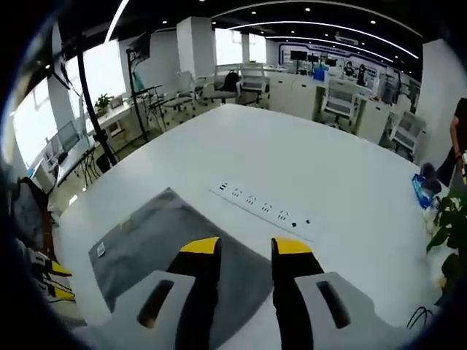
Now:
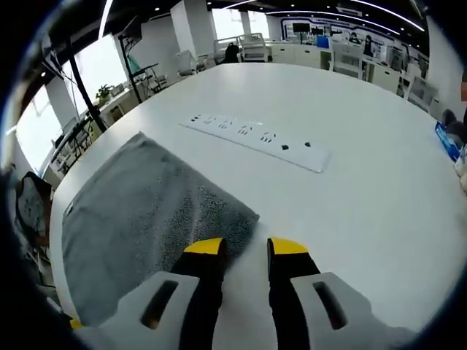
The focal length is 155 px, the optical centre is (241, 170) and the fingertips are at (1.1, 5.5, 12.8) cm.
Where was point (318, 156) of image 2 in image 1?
[313, 229]
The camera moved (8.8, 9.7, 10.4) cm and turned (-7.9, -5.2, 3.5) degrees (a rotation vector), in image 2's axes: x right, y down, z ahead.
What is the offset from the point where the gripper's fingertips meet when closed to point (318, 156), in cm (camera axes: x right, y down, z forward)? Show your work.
In image 1: (313, 229)
Lens distortion: too large to triangulate
Depth ≈ 18.5 cm
Right of the camera ≈ 10.0 cm
Down from the camera ≈ -1.9 cm
Offset = (right, down, depth) - fingertips = (10.0, -1.9, 18.5) - (1.1, 5.5, 12.8) = (8.9, -7.4, 5.7) cm
Would the fingertips close on that exact spot? no
